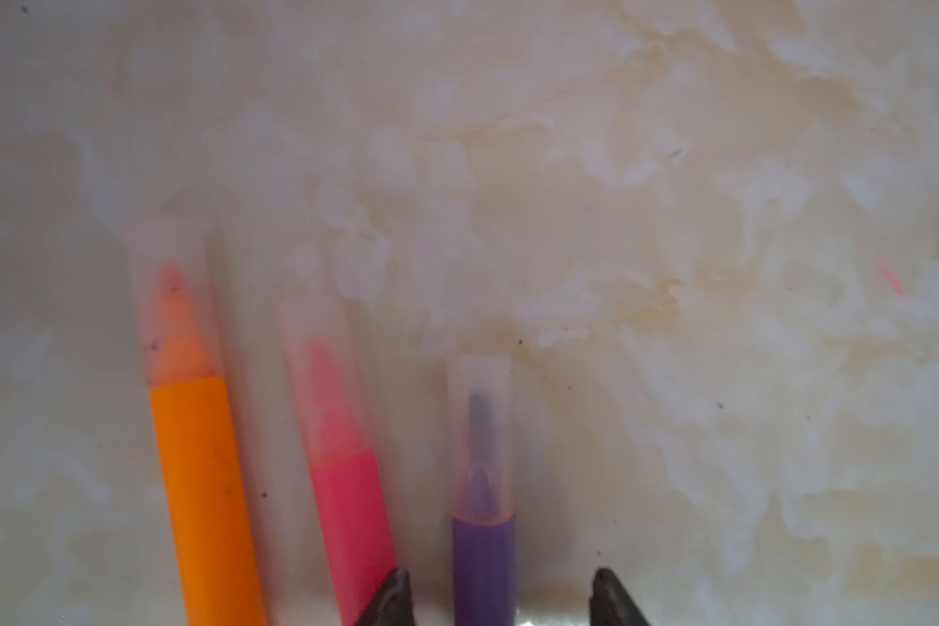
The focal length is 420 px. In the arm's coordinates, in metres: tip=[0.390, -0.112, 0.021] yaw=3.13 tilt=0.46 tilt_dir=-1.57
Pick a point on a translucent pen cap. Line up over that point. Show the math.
Translucent pen cap: at (478, 375)
Going straight down, the gripper lands at: (494, 581)
Offset right in the image: about -0.004 m
Offset up in the image: about 0.045 m
Image right, in the arm's axes = (cos(yaw), sin(yaw)) = (cos(3.13), sin(3.13)) = (-1.000, 0.012)
Image up, in the arm's axes = (-sin(yaw), cos(yaw)) = (-0.012, -1.000)
Move = offset right * image right + offset up * image up = -0.004 * (-1.000, 0.012) + 0.045 * (-0.012, -1.000) = (0.003, -0.045) m
Target = tip + move = (0.390, -0.112) + (0.003, -0.045) = (0.393, -0.157) m
Distance to move = sqrt(0.003^2 + (-0.045)^2) = 0.045 m
Lined up to begin with (within 0.02 m)? 0.045 >= 0.02, so no
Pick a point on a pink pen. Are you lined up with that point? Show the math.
Pink pen: at (328, 396)
Going straight down, the gripper lands at: (494, 581)
Offset right in the image: about -0.040 m
Offset up in the image: about 0.041 m
Image right, in the arm's axes = (cos(yaw), sin(yaw)) = (cos(3.13), sin(3.13)) = (-1.000, 0.012)
Image up, in the arm's axes = (-sin(yaw), cos(yaw)) = (-0.012, -1.000)
Move = offset right * image right + offset up * image up = -0.040 * (-1.000, 0.012) + 0.041 * (-0.012, -1.000) = (0.040, -0.041) m
Target = tip + move = (0.390, -0.112) + (0.040, -0.041) = (0.430, -0.153) m
Distance to move = sqrt(0.040^2 + (-0.041)^2) = 0.057 m
Lined up (within 0.02 m)? 0.057 >= 0.02, so no
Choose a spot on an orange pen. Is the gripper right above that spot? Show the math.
Orange pen: at (173, 294)
Going straight down, the gripper lands at: (494, 581)
Offset right in the image: about -0.076 m
Offset up in the image: about 0.064 m
Image right, in the arm's axes = (cos(yaw), sin(yaw)) = (cos(3.13), sin(3.13)) = (-1.000, 0.012)
Image up, in the arm's axes = (-sin(yaw), cos(yaw)) = (-0.012, -1.000)
Move = offset right * image right + offset up * image up = -0.076 * (-1.000, 0.012) + 0.064 * (-0.012, -1.000) = (0.075, -0.065) m
Target = tip + move = (0.390, -0.112) + (0.075, -0.065) = (0.465, -0.177) m
Distance to move = sqrt(0.075^2 + (-0.065)^2) = 0.099 m
Lined up (within 0.02 m)? 0.099 >= 0.02, so no
